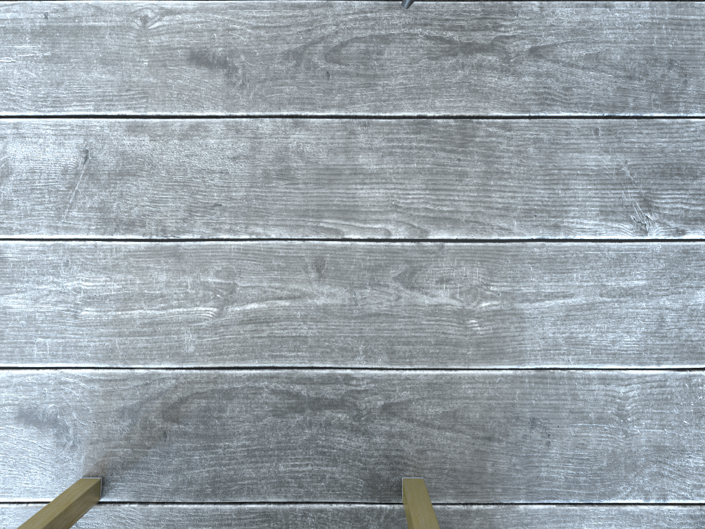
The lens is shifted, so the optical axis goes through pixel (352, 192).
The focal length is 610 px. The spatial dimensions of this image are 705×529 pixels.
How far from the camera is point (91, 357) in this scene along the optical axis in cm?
82

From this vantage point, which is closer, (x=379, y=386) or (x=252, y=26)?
(x=379, y=386)

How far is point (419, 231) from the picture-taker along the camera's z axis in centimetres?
84

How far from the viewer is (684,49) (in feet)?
2.85

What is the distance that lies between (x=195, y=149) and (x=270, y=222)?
0.15m

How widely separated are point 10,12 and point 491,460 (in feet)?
3.01

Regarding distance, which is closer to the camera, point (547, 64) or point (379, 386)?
point (379, 386)

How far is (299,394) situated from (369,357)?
10cm

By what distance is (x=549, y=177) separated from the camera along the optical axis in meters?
0.85

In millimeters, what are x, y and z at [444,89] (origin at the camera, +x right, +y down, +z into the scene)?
(131, -146, 862)

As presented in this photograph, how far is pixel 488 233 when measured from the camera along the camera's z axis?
837 mm

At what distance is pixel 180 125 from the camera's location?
0.86m

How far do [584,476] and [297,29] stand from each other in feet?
2.38

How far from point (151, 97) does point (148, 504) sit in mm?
549

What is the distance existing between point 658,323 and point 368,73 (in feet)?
1.73

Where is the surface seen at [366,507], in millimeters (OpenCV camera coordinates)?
(19, 413, 795)

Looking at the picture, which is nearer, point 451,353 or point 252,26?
point 451,353

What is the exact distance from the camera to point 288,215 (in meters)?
0.84

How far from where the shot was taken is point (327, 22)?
2.87 ft

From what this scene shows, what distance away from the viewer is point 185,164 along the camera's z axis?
2.79ft

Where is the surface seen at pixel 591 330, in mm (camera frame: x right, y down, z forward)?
(323, 188, 822)
